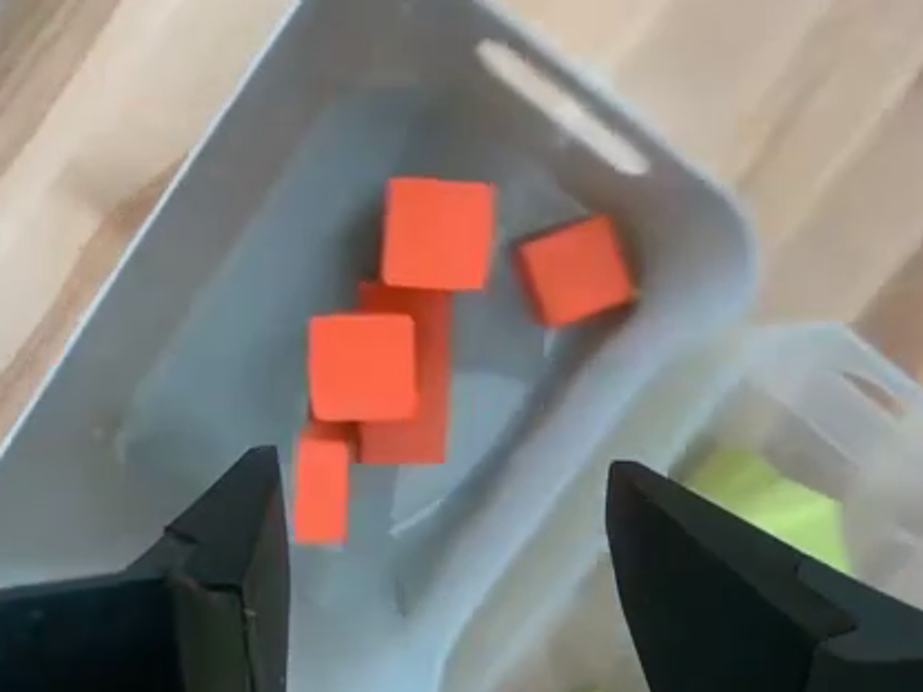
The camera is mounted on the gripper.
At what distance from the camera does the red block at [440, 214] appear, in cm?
20.4 cm
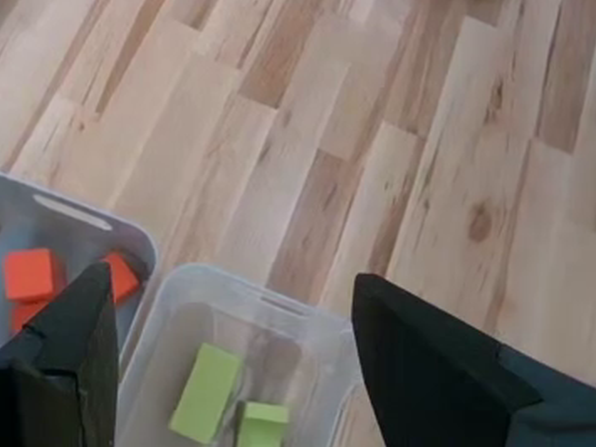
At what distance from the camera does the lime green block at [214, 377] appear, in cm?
38.4 cm
